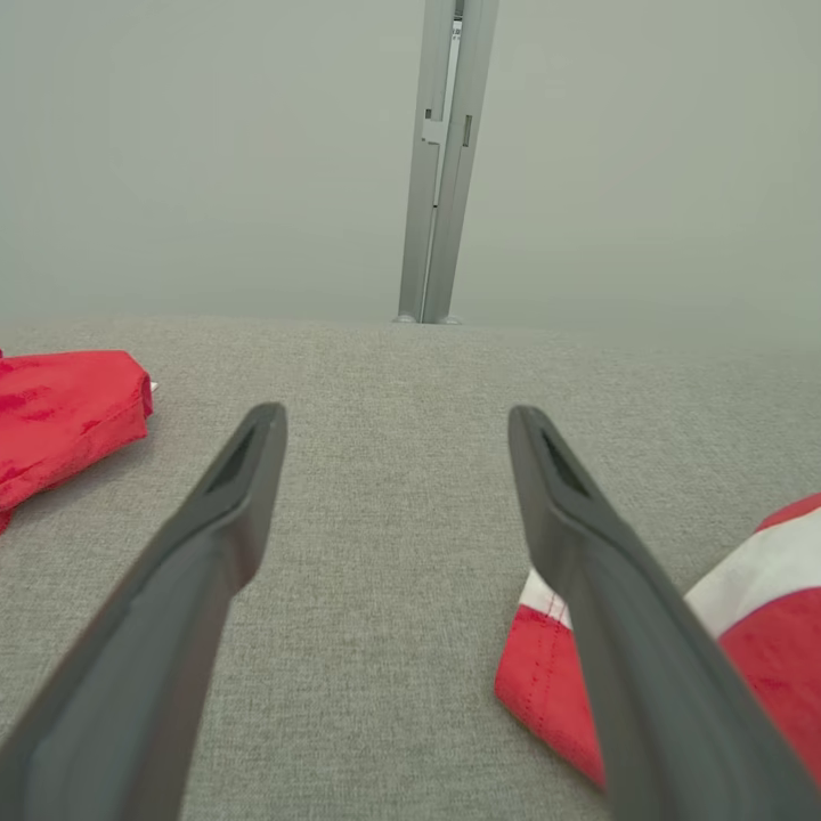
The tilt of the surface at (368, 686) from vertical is 90 degrees.
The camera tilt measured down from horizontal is 36 degrees.
